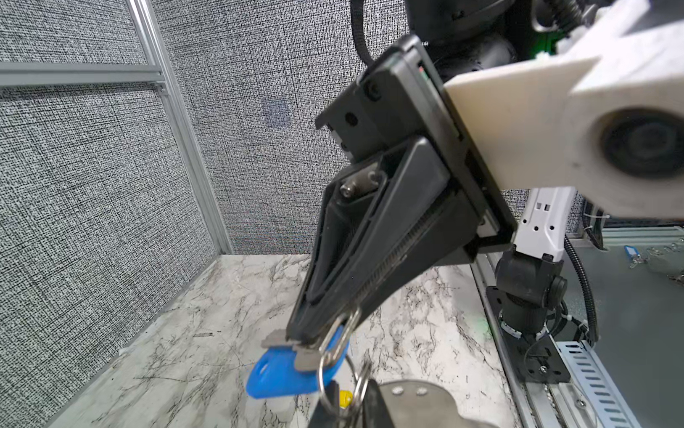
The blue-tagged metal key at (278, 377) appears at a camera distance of 9 centimeters.
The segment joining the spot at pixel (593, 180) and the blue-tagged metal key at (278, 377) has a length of 11 centimeters.
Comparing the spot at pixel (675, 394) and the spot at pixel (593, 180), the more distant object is the spot at pixel (675, 394).
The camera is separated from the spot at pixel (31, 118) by 50 centimeters.
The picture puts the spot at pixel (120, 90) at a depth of 65 centimeters.
